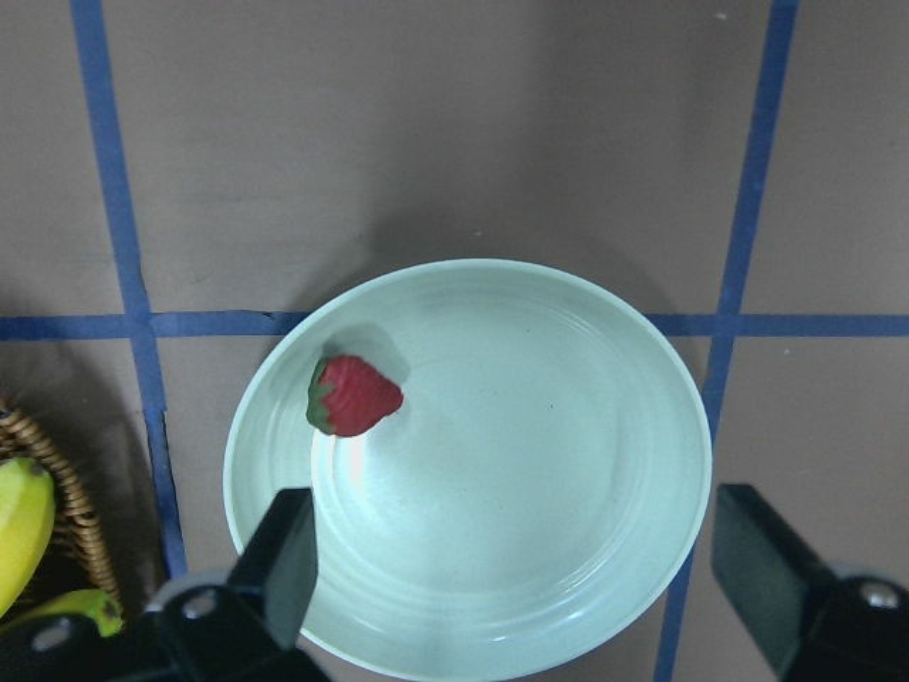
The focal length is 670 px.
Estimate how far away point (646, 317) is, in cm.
27.4
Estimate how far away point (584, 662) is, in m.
0.338
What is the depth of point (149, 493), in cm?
28.7
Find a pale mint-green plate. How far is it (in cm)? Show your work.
Position in the image: (513, 515)
Opposite edges: (225, 469), (709, 469)
Apparent size = 709 - 225 = 484 px
Actual size: about 19.3 cm
Distance = focal length * actual size / apparent size = 670 * 19.3 / 484 = 26.7 cm
